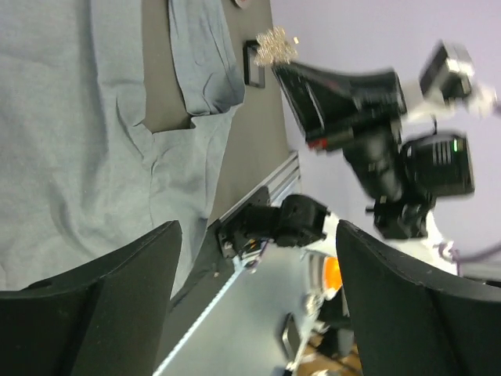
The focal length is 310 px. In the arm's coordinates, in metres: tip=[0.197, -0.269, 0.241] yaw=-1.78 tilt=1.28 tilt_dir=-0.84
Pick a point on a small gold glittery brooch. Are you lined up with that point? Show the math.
Small gold glittery brooch: at (275, 50)
Where the gripper would land if it went straight down: (19, 213)
Offset right in the image ≈ 0.132 m
Offset up in the image ≈ 0.152 m
Image right, in the arm's axes = (cos(yaw), sin(yaw)) = (cos(-1.78), sin(-1.78)) = (-0.208, -0.978)
Image up, in the arm's axes = (-sin(yaw), cos(yaw)) = (0.978, -0.208)
Move = offset right · image right + offset up · image up = 0.132 · (-0.208, -0.978) + 0.152 · (0.978, -0.208) = (0.121, -0.161) m
Goal = tip + move = (0.197, -0.269) + (0.121, -0.161) = (0.318, -0.430) m
Distance to move = √(0.121² + (-0.161)²) = 0.201 m
Lined up (within 0.02 m)? 0.201 ≥ 0.02, so no
